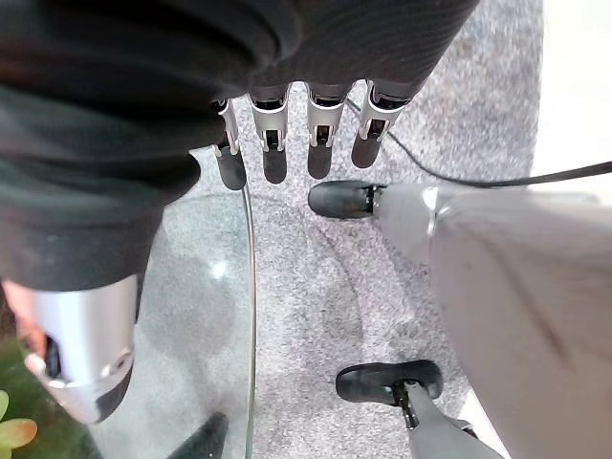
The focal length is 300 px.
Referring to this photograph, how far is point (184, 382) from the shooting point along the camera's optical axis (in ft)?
2.19

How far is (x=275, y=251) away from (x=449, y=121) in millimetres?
399

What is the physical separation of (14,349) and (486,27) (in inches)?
30.57

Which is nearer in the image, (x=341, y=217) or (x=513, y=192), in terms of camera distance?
(x=513, y=192)

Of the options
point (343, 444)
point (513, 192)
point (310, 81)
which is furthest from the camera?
point (343, 444)

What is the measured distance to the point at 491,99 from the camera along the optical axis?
0.54 m

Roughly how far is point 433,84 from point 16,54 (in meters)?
0.64

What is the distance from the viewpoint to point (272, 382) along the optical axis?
2.144 ft

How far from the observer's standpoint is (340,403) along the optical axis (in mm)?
653

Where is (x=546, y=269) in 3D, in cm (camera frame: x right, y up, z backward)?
(12.0, -1.2, -14.2)

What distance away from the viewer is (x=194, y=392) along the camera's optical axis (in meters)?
0.67

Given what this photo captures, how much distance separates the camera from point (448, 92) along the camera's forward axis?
54.3cm

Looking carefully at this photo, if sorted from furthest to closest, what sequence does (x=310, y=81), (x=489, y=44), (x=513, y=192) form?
(x=489, y=44), (x=513, y=192), (x=310, y=81)

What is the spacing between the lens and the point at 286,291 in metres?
0.61

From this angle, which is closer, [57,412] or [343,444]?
[57,412]

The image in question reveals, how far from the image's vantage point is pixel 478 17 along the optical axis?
0.52m

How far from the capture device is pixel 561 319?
0.13 m

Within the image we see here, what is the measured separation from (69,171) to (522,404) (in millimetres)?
211

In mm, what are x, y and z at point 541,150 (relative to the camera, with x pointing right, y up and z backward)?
(463, 174, -558)

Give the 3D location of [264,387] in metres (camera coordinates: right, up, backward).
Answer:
(-0.057, -0.310, -0.657)

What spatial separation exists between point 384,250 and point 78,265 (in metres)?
0.59

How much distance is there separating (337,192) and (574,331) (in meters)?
0.47
